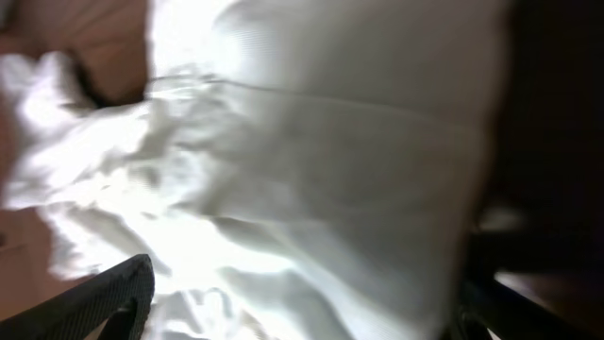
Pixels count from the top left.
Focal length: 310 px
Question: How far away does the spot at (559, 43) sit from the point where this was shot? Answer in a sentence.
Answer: Seen from the camera, the spot at (559, 43) lies at a depth of 6.6cm.

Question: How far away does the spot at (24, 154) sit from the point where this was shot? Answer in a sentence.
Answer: Seen from the camera, the spot at (24, 154) lies at a depth of 29.9cm.

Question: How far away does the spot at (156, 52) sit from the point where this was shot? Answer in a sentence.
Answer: Seen from the camera, the spot at (156, 52) lies at a depth of 15.1cm.

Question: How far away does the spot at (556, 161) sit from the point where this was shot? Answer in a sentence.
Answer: Seen from the camera, the spot at (556, 161) lies at a depth of 7.0cm.

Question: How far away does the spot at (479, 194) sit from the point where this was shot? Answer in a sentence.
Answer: Seen from the camera, the spot at (479, 194) lies at a depth of 8.1cm.

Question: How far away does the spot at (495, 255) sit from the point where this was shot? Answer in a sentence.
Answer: Seen from the camera, the spot at (495, 255) lies at a depth of 8.2cm.

